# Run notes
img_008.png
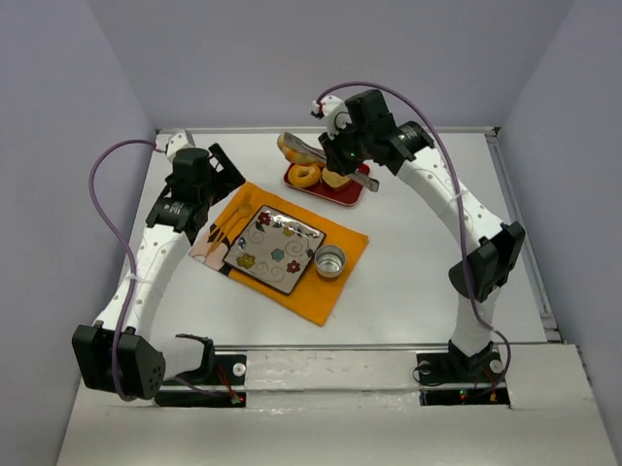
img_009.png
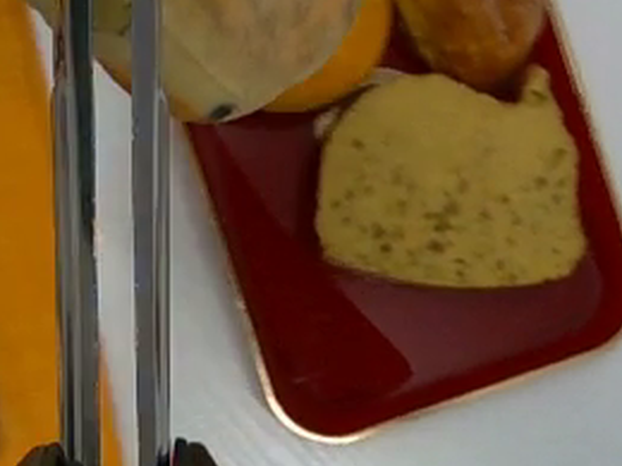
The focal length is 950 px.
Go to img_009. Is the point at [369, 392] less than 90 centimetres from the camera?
yes
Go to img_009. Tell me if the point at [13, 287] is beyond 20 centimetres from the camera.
yes
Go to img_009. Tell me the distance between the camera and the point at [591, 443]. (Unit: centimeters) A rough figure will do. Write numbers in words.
forty-three centimetres
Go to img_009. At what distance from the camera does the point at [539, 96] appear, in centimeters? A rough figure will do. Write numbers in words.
forty-two centimetres
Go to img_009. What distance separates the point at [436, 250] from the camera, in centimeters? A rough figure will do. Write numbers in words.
forty centimetres
